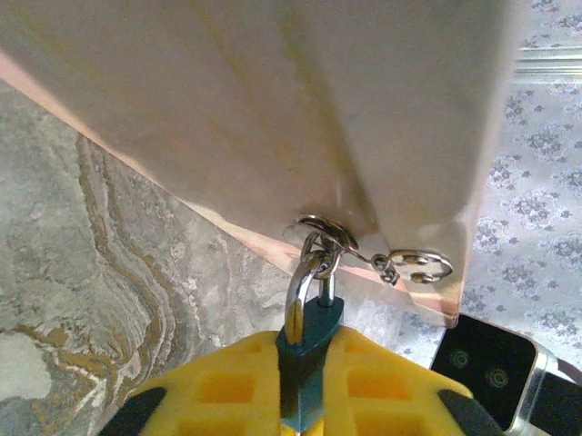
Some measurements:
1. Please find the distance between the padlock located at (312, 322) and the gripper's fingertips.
0.010 m
